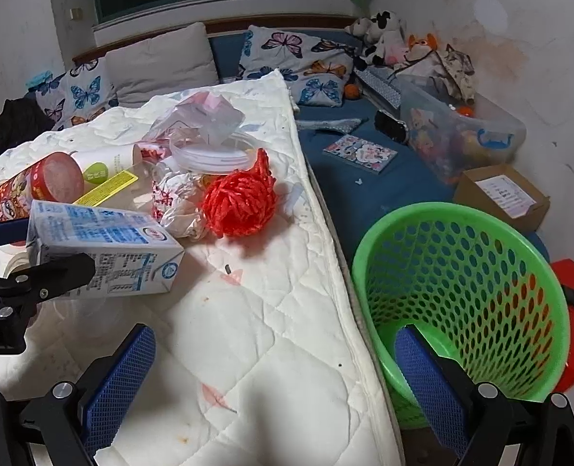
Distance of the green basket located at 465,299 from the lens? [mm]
386 millimeters
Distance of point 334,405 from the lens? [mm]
154 millimeters
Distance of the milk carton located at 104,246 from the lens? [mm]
151 millimeters
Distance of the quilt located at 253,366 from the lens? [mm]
173 millimeters
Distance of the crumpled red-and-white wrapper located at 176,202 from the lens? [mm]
228 millimeters
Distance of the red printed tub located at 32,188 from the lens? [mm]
190 millimeters
